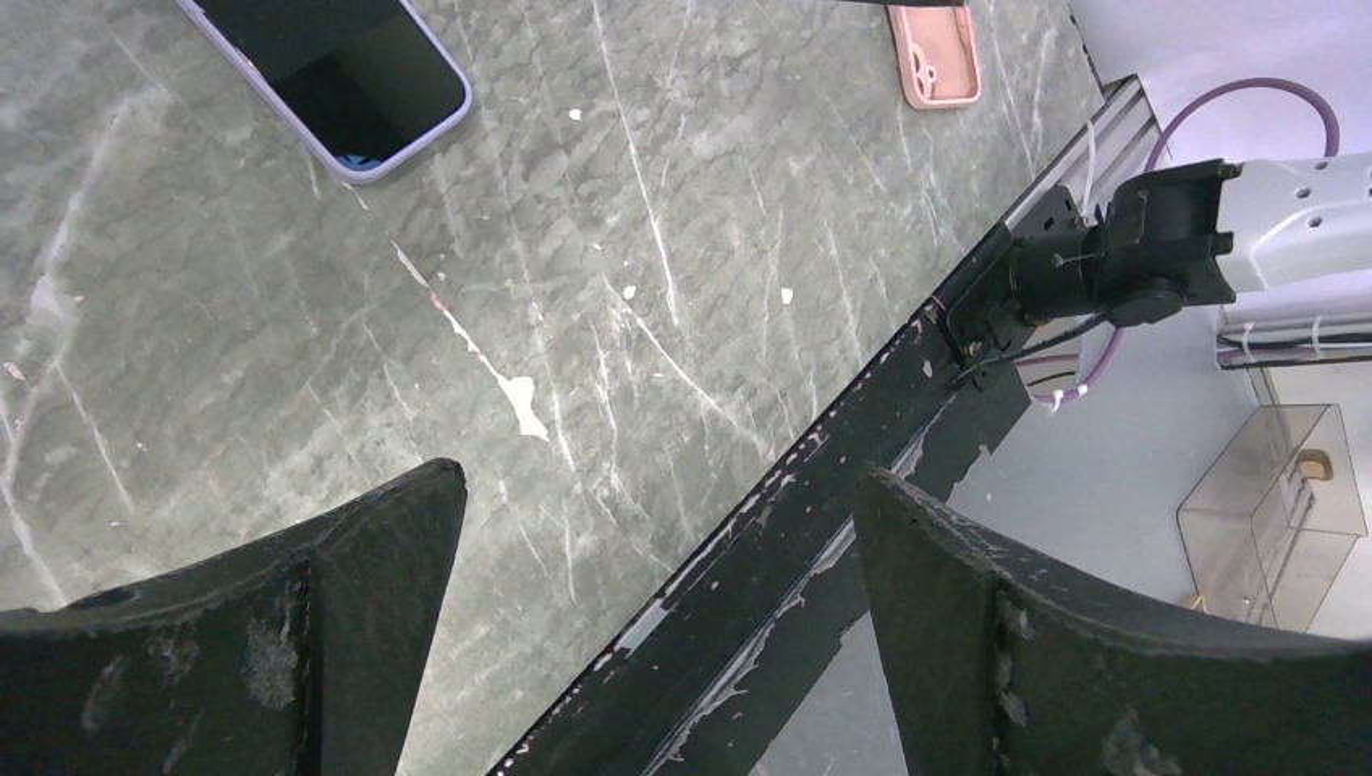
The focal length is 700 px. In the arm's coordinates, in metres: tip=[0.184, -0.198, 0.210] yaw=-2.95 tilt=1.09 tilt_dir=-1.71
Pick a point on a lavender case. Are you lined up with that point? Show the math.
Lavender case: pixel (355, 177)
Where the gripper would land if lowered straight down: (446, 468)
Gap right in the image ~ -0.046 m
Gap up in the image ~ 0.123 m
Image right, in the arm's axes = (cos(yaw), sin(yaw)) = (cos(-2.95), sin(-2.95)) = (-0.982, -0.190)
Image up, in the arm's axes = (-sin(yaw), cos(yaw)) = (0.190, -0.982)
Move = gap right * image right + gap up * image up = -0.046 * (-0.982, -0.190) + 0.123 * (0.190, -0.982) = (0.069, -0.112) m
Target = tip + move = (0.184, -0.198) + (0.069, -0.112) = (0.253, -0.310) m
Distance to move = sqrt(0.069**2 + (-0.112)**2) = 0.132 m
Lined up (within 0.02 m)? 0.132 >= 0.02, so no
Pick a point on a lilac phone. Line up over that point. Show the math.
Lilac phone: pixel (345, 63)
Where the gripper would land if lowered straight down: (446, 468)
Gap right in the image ~ -0.054 m
Gap up in the image ~ 0.170 m
Image right, in the arm's axes = (cos(yaw), sin(yaw)) = (cos(-2.95), sin(-2.95)) = (-0.982, -0.190)
Image up, in the arm's axes = (-sin(yaw), cos(yaw)) = (0.190, -0.982)
Move = gap right * image right + gap up * image up = -0.054 * (-0.982, -0.190) + 0.170 * (0.190, -0.982) = (0.085, -0.157) m
Target = tip + move = (0.184, -0.198) + (0.085, -0.157) = (0.269, -0.355) m
Distance to move = sqrt(0.085**2 + (-0.157)**2) = 0.179 m
Lined up already (within 0.02 m)? 0.179 >= 0.02, so no
